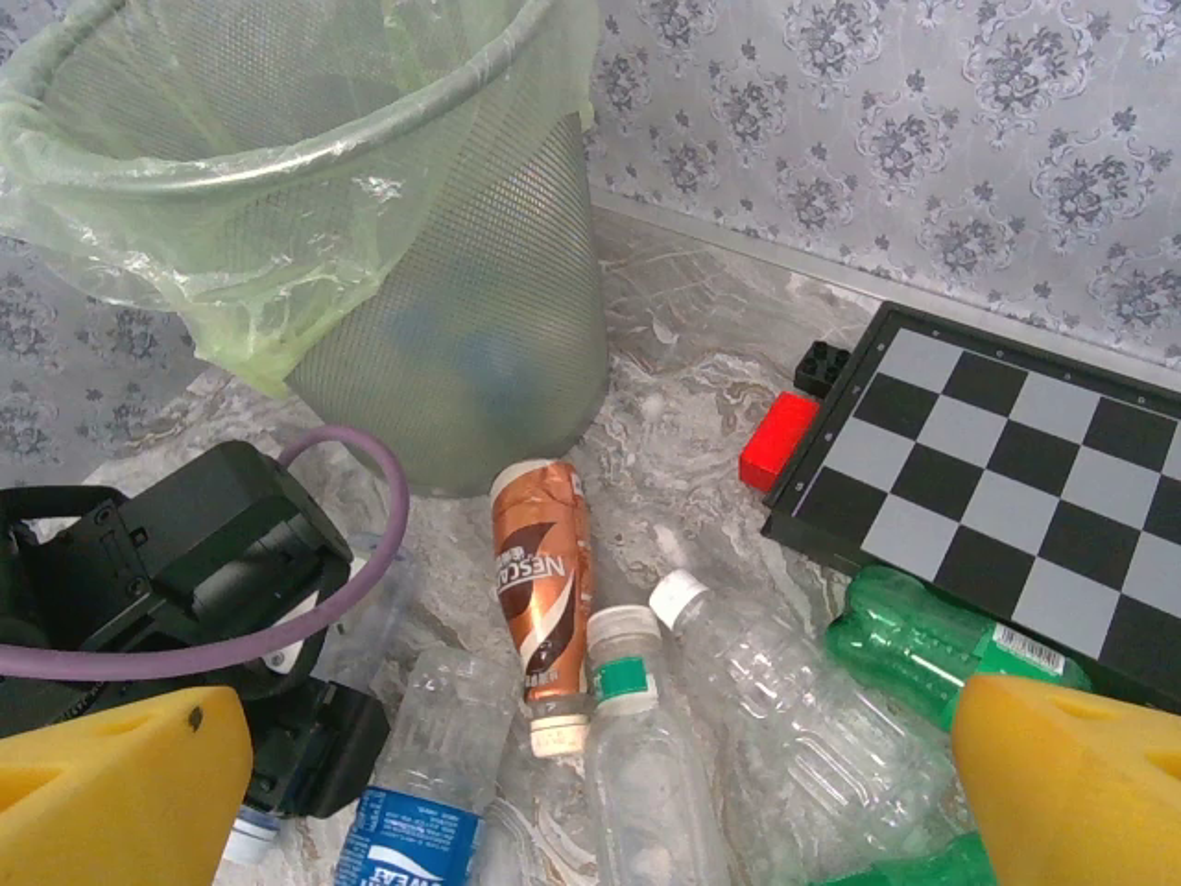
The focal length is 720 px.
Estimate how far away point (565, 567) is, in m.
0.405
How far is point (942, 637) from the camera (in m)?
0.347
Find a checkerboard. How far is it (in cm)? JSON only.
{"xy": [999, 469], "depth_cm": 40.6}
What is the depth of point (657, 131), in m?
0.602
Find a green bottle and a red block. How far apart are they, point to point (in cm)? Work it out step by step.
Green bottle: pixel (905, 641), depth ≈ 35.2 cm
Red block: pixel (781, 432), depth ≈ 45.5 cm
Difference in the image plane ≈ 11.0 cm
Depth difference = 45.5 − 35.2 = 10.3 cm
Total distance = √(difference in the image plane² + depth difference²) = √(11.0² + 10.3²) = 15.1 cm
